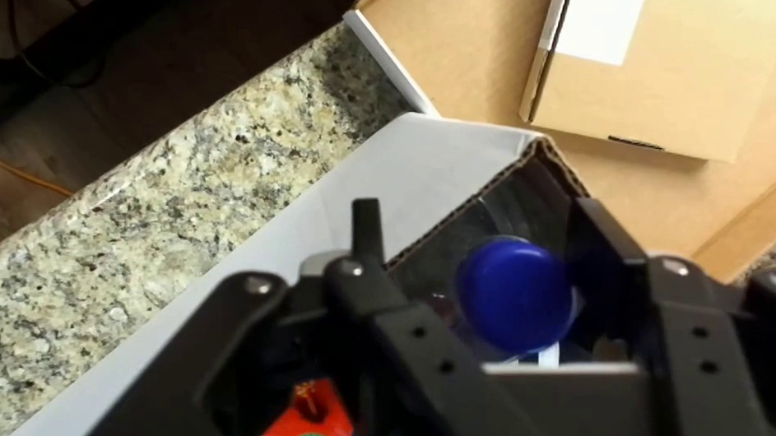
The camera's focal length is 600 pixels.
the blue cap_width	29 millimetres.
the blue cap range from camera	161 millimetres.
